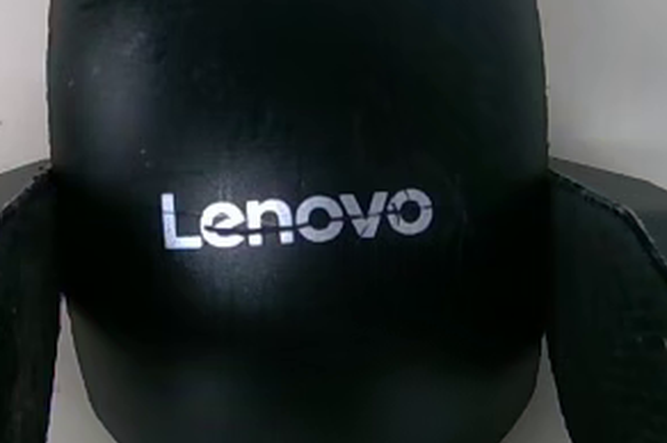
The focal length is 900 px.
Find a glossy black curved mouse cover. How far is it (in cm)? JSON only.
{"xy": [298, 58], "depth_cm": 9.0}
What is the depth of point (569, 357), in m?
0.091
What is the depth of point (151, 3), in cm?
9.7
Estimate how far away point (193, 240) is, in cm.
8.8
